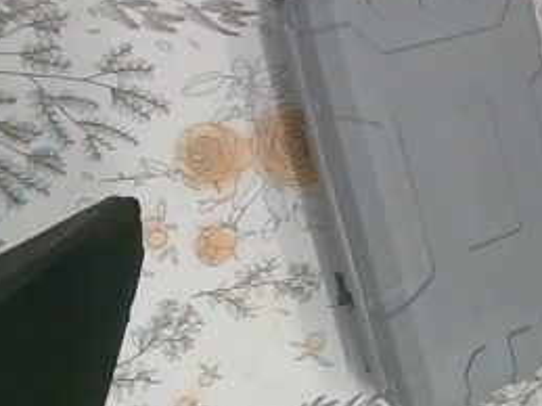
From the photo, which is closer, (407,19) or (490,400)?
(407,19)

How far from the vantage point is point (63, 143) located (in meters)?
0.344

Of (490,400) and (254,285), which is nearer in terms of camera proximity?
(254,285)

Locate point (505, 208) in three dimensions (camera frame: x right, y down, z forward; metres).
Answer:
(0.106, 0.003, 0.360)

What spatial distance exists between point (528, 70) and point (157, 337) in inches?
7.99

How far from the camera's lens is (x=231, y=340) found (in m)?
0.368

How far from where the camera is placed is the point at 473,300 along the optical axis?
13.95 inches

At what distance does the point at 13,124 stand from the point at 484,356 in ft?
0.719

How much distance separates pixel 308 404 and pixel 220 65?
158 mm

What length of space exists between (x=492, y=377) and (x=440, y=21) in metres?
0.159

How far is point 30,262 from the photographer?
0.117 m

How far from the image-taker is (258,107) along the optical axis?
371mm

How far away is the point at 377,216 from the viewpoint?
1.118 feet

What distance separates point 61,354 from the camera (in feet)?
0.402

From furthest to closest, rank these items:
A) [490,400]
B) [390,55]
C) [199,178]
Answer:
1. [490,400]
2. [199,178]
3. [390,55]

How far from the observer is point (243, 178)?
1.212 feet

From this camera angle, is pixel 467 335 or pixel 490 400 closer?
pixel 467 335

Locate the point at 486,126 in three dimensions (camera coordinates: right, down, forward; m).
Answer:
(0.097, -0.034, 0.357)

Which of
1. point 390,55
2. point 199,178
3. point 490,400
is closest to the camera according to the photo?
point 390,55

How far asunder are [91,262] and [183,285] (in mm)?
230

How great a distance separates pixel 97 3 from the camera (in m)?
0.347

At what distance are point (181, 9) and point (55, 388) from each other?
26.3 cm

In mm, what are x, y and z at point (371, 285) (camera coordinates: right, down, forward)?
(43, 35, 350)
